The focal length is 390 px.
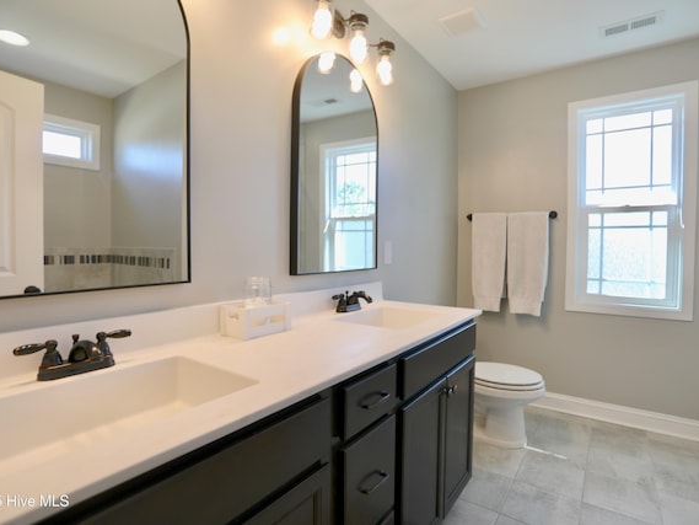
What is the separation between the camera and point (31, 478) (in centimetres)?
49

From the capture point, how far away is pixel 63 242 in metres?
0.97

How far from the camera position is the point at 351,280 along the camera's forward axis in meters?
2.00

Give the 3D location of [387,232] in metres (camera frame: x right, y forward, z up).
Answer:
(0.22, 2.25, 0.17)

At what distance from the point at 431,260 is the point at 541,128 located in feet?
4.13

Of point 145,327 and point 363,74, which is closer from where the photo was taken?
point 145,327

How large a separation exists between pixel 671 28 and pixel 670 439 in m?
2.45

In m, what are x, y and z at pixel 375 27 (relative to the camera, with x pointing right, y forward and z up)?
(0.14, 2.11, 1.28)

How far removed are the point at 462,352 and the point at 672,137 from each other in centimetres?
212

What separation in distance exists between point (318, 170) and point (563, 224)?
1.95 meters

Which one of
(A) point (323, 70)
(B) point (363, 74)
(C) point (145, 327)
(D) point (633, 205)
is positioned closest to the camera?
(C) point (145, 327)

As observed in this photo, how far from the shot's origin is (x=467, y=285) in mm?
3170

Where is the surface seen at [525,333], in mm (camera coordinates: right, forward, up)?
(1338, 2943, -543)

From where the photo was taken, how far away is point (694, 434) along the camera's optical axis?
2377 millimetres

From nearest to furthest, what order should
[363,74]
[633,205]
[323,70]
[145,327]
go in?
[145,327] → [323,70] → [363,74] → [633,205]

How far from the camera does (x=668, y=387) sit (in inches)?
97.3

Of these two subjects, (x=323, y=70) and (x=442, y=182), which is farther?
(x=442, y=182)

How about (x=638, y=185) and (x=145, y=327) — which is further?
(x=638, y=185)

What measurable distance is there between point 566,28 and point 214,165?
220 cm

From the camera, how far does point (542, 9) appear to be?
80.9 inches

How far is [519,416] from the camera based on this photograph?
7.57ft

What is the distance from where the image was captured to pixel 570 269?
2.75 metres

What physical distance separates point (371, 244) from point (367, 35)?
111 cm
